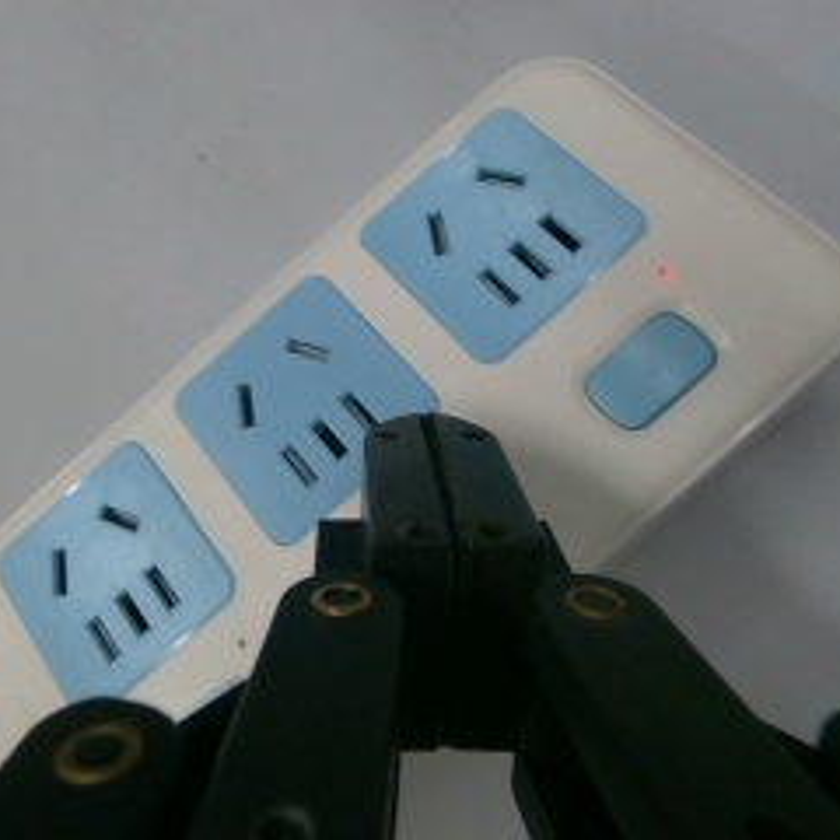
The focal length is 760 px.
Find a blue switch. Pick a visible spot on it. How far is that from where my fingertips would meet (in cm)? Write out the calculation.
Where the fingertips would meet: pixel (405, 464), depth ≈ 11.2 cm
Blue switch: pixel (652, 369), depth ≈ 10.9 cm
Forward = object depth − fingertip depth = 10.9 − 11.2 = -0.3 cm
Right of the fingertips ≈ 3.5 cm
Down from the fingertips ≈ -1.4 cm
Distance = √(forward² + right² + down²) = √((-0.3)² + 3.5² + (-1.4)²) = 3.8 cm
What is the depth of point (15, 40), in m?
0.210
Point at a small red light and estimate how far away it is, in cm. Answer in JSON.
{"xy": [663, 274], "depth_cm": 11.2}
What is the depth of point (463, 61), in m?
0.165
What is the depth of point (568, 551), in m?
0.107
